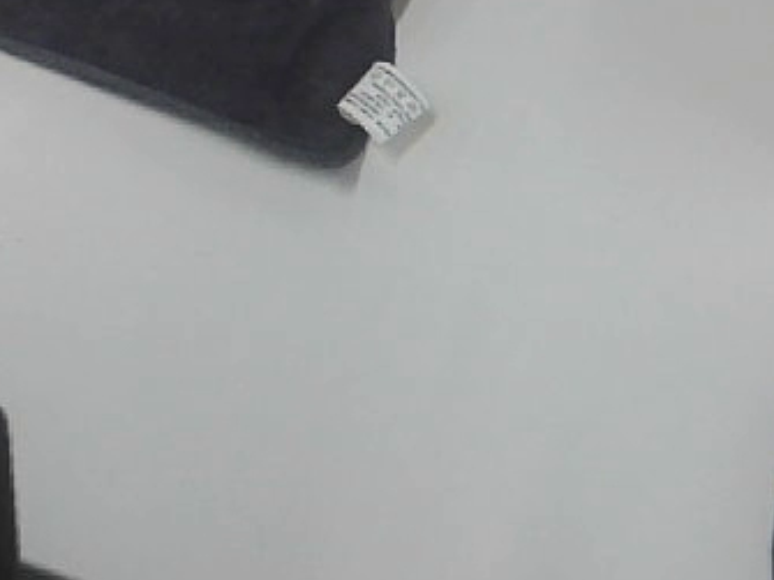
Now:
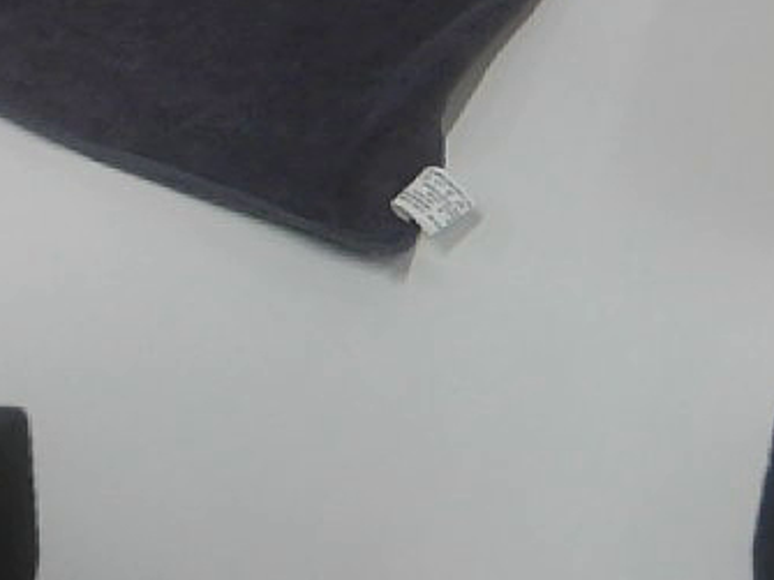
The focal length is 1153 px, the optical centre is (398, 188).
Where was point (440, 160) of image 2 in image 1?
[390, 53]
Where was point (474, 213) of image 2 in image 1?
[428, 115]
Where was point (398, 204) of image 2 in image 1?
[344, 108]
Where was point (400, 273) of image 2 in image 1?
[348, 185]
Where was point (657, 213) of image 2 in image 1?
[625, 109]
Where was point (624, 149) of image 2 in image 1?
[592, 33]
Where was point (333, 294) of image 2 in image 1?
[276, 209]
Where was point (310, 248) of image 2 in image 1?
[250, 156]
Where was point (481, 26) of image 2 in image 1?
out of view
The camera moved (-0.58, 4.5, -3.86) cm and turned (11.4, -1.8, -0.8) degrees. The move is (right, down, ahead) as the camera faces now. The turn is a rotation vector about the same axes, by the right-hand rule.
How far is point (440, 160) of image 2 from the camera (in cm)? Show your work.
Same point in image 1: (390, 53)
Lens distortion: small
Without the rotation = (390, 53) rotated by (-11.4, 1.8, 0.8) degrees = (427, 283)
Shift in y = 283 - 160 = 123 px
Pixels from centre = 283 - 188 = 95 px
Depth = (focal length * move down - pixels from centre * move ahead) / shift = (1153 * 4.5 - 95 * (-3.86)) / 123 = (5188.5 - (-366.7)) / 123 = 5555.2 / 123 = 45.2 cm
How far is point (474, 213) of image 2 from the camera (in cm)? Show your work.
Same point in image 1: (428, 115)
Lens distortion: small
Without the rotation = (428, 115) rotated by (-11.4, 1.8, 0.8) degrees = (464, 346)
Shift in y = 346 - 213 = 133 px
Pixels from centre = 346 - 188 = 158 px
Depth = (focal length * move down - pixels from centre * move ahead) / shift = (1153 * 4.5 - 158 * (-3.86)) / 133 = (5188.5 - (-609.88)) / 133 = 5798.38 / 133 = 43.6 cm
